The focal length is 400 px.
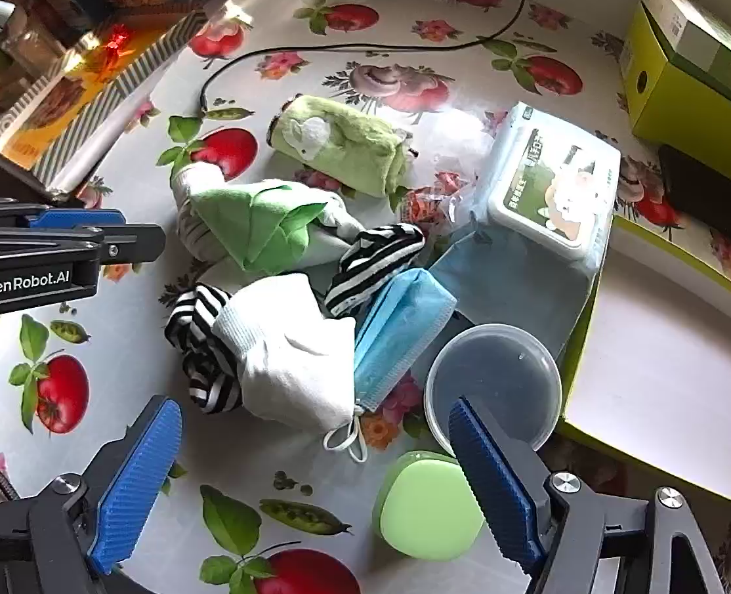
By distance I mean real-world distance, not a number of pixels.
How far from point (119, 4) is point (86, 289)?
67.5 centimetres

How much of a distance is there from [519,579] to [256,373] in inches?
8.19

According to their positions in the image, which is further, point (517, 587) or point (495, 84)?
point (495, 84)

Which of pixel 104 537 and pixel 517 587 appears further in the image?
pixel 517 587

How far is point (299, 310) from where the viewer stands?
0.213m

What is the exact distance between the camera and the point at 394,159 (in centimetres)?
28.2

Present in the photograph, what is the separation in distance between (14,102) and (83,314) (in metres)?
0.540

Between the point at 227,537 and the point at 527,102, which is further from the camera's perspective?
the point at 527,102

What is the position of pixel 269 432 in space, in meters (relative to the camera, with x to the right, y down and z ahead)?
(-0.060, 0.087, 0.242)

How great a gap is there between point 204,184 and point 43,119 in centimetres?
41.6

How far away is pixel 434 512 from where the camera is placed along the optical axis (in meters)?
0.165

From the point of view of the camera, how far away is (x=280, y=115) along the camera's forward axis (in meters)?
0.297

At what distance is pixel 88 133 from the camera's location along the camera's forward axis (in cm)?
37.4

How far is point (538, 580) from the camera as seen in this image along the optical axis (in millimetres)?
54

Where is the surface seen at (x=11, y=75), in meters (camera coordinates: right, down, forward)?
(-0.593, -0.388, 0.410)

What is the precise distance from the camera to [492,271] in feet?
0.744

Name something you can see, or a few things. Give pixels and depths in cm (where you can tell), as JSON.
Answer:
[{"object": "green box", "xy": [720, 88]}, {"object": "rolled green rabbit towel", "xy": [346, 144], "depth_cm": 28.9}, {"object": "black-and-white striped sock", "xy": [202, 351], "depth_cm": 22.2}, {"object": "blue face mask", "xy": [399, 331], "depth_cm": 21.6}, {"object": "green round case", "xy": [428, 505], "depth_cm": 16.7}, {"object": "clear plastic tub", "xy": [497, 377]}]

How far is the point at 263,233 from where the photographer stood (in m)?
0.228
